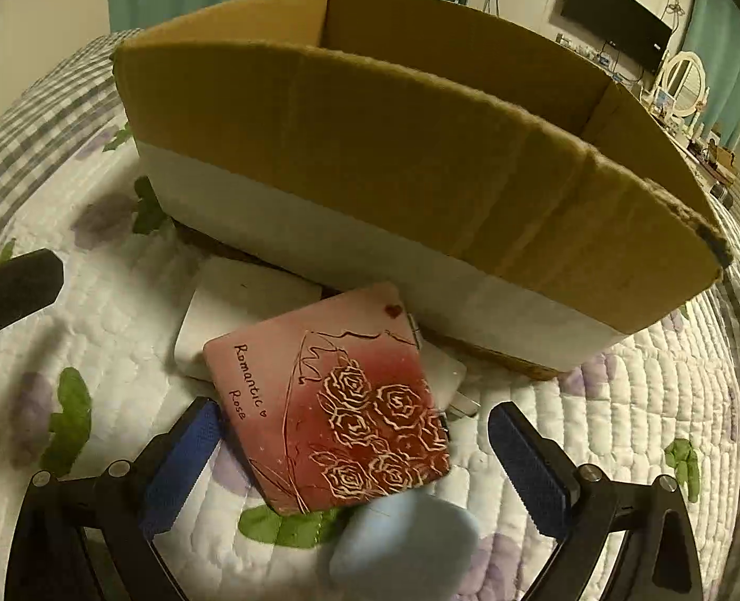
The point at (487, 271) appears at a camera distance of 8.6 centimeters.
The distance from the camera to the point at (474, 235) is 7.8 centimeters.
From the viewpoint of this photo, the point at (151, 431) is 9.6 centimeters away.
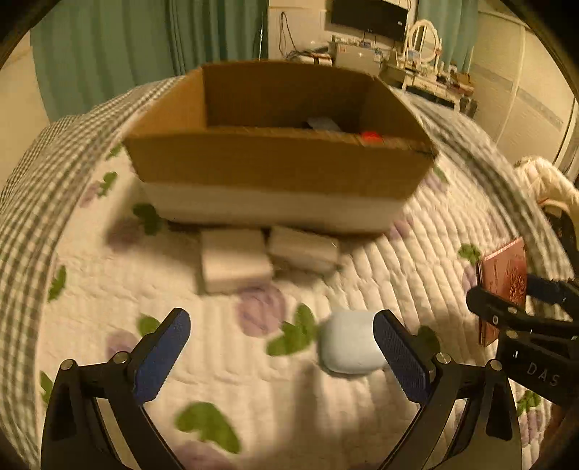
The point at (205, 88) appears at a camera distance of 22.3 centimeters.
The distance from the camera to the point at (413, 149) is 11.0 centimeters.
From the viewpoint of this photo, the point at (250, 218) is 17.0 centimeters away.
